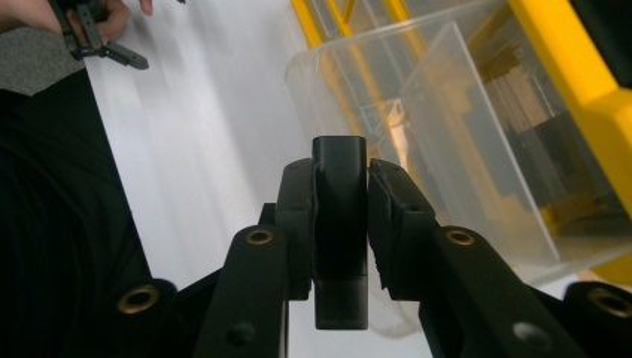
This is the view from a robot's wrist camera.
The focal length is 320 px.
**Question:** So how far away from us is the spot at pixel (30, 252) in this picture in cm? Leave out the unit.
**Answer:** 39.1

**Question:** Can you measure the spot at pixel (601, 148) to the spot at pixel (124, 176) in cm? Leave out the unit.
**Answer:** 44.9

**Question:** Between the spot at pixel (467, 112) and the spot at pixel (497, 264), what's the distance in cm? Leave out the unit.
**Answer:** 11.4

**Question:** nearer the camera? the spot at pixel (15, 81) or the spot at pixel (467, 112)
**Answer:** spot at pixel (467, 112)

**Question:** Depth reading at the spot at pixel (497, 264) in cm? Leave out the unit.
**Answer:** 6.4

